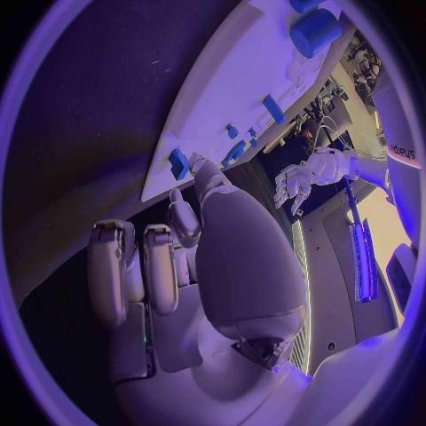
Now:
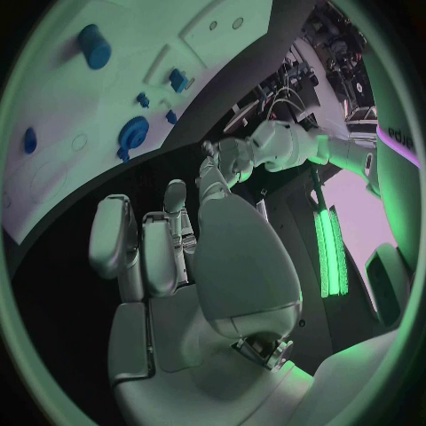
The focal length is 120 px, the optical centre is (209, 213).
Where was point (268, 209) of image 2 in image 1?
[304, 230]
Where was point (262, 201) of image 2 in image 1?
[297, 221]
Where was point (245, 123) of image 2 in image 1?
[282, 143]
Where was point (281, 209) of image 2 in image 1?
[318, 230]
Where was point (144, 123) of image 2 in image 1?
[243, 145]
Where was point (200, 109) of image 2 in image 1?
[263, 137]
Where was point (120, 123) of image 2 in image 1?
[234, 142]
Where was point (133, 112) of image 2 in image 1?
[241, 137]
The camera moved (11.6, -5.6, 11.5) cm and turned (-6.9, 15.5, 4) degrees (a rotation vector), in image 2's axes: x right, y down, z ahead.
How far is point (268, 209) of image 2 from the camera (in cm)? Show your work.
Same point in image 1: (304, 230)
Lens distortion: too large to triangulate
Depth by eye ≈ 263.0 cm
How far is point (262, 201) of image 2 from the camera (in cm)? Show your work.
Same point in image 1: (297, 221)
Lens distortion: too large to triangulate
Depth by eye ≈ 305.7 cm
